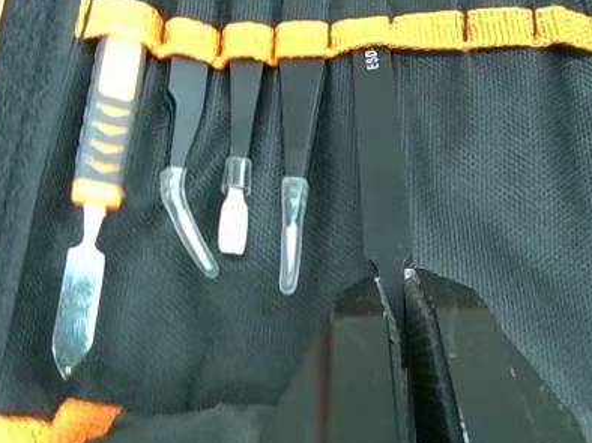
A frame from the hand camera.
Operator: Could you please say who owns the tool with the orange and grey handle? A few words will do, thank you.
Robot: Can't tell from the photo.
Operator: quick check: the slim black pointed tweezer at (377, 161) or the surface at (199, 117) closer to cam?
Robot: the slim black pointed tweezer at (377, 161)
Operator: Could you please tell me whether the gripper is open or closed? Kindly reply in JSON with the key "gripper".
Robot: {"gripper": "closed"}
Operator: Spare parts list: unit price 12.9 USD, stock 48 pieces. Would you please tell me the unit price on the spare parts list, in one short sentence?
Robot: The unit price is 12.9 USD.
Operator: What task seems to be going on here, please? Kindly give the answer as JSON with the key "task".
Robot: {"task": "taking a long black tool out of a fabric tool roll or putting it back"}
Operator: i need the depth for the surface at (263, 176)
Robot: 5.1 in
